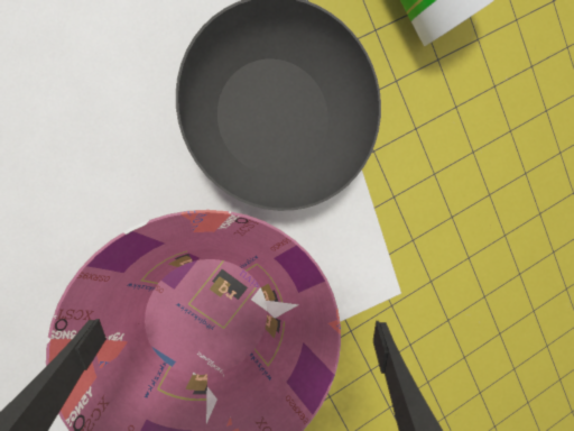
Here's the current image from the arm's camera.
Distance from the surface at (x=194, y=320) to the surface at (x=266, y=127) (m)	0.11 meters
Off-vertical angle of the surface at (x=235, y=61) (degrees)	50 degrees
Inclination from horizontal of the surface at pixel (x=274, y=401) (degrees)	53 degrees
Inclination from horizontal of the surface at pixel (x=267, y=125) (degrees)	0 degrees
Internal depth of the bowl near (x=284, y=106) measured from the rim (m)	0.03 meters
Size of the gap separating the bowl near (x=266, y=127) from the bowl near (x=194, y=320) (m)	0.01 meters
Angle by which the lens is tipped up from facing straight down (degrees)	13 degrees
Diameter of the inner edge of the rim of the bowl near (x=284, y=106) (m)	0.09 meters
